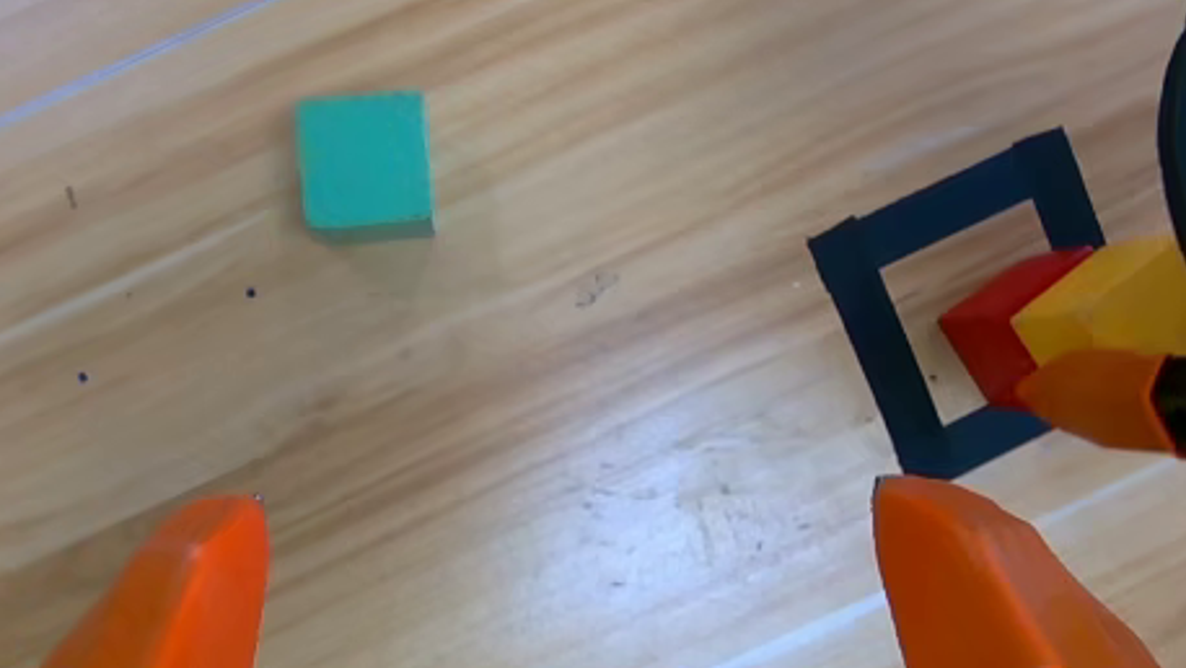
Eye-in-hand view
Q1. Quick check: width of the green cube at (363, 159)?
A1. about 4cm

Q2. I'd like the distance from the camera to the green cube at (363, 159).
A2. about 32cm

